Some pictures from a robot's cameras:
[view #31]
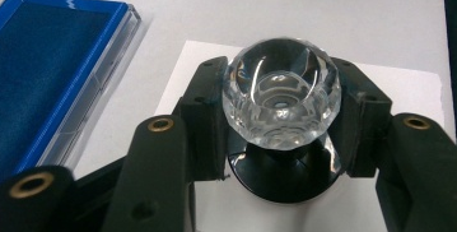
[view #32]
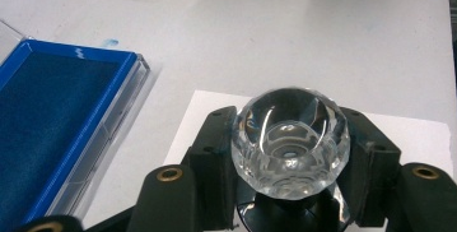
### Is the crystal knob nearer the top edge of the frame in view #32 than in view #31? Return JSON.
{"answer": "no"}

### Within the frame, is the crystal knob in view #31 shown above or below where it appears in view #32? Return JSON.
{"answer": "above"}

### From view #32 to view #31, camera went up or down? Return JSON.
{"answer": "down"}

